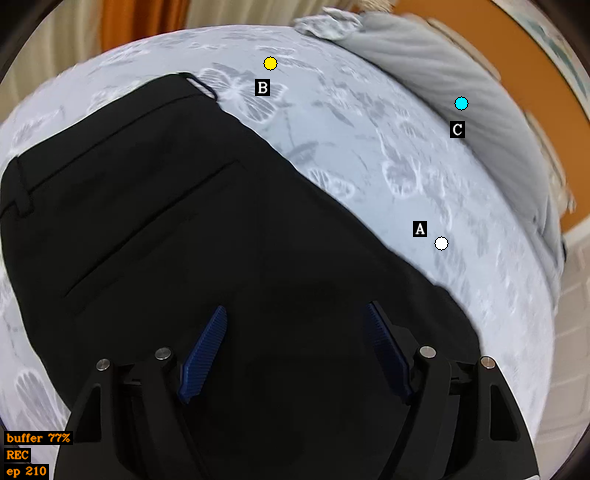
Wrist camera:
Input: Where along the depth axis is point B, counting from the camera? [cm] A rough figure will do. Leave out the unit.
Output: 28
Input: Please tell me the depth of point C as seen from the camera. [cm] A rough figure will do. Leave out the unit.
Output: 45
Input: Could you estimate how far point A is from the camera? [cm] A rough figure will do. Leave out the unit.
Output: 24
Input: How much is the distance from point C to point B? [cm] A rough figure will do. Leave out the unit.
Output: 58
